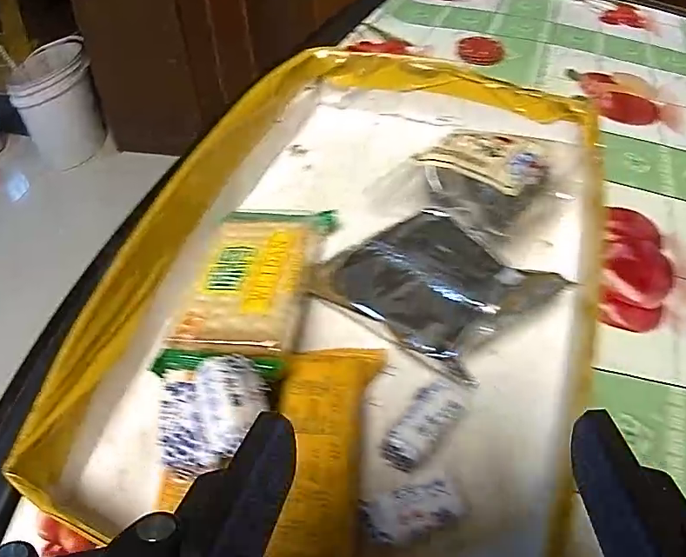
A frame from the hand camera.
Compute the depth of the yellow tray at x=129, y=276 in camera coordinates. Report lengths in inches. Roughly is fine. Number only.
9
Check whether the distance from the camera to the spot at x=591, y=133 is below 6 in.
no
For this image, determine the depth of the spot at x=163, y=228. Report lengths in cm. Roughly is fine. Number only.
24
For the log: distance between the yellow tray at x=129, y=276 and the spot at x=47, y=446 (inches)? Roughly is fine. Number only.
3
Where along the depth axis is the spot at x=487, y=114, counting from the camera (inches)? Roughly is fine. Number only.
12
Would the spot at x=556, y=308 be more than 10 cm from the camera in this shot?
yes
